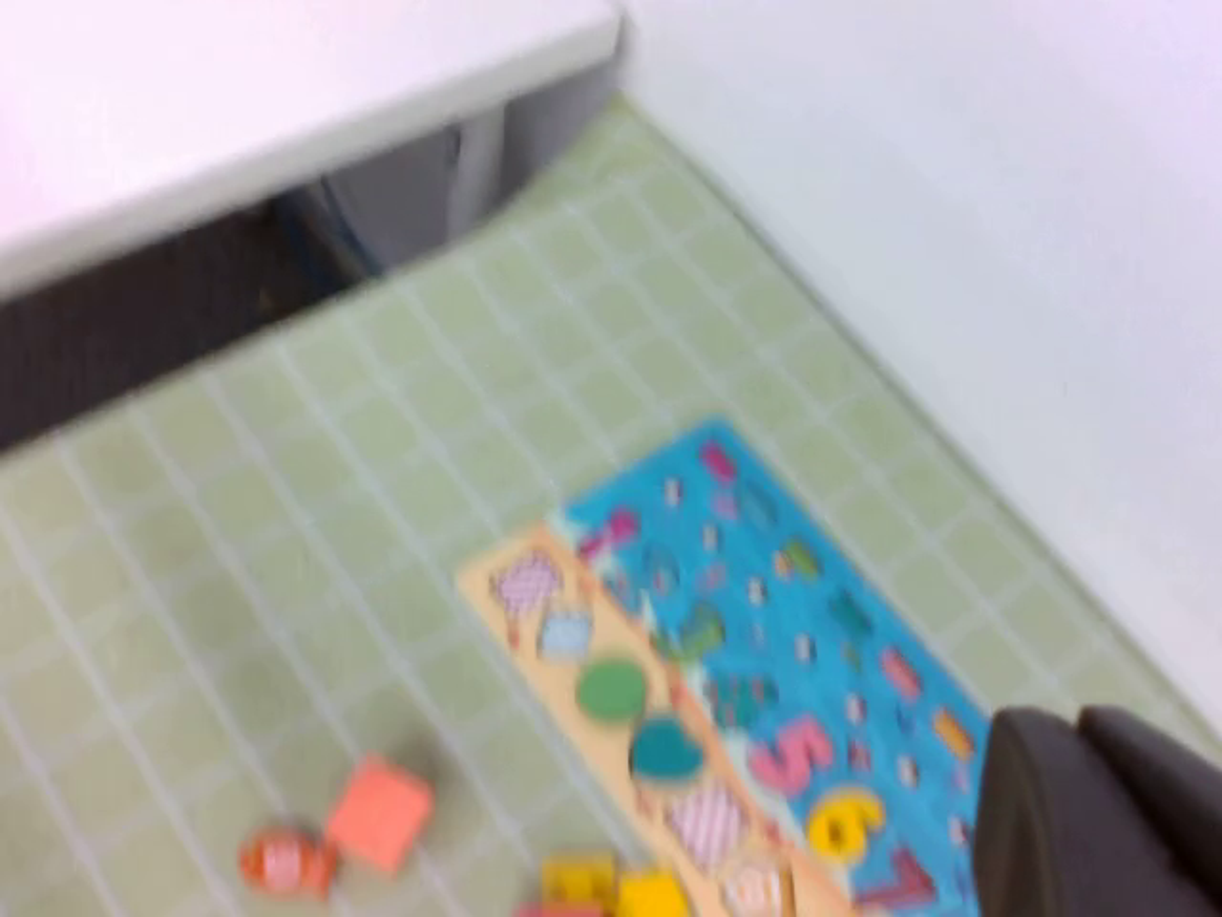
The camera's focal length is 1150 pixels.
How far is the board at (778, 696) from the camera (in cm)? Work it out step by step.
True span ≈ 16.8 cm
Opposite edges: (625, 809), (895, 611)
Apparent span = √((895 - 625)² + (809 - 611)²) = 335 px
Depth = focal length · true span / apparent span = 1150 · 16.8 / 335 = 57.7 cm
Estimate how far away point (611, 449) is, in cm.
59.6
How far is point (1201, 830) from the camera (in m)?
0.089
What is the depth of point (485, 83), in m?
0.647
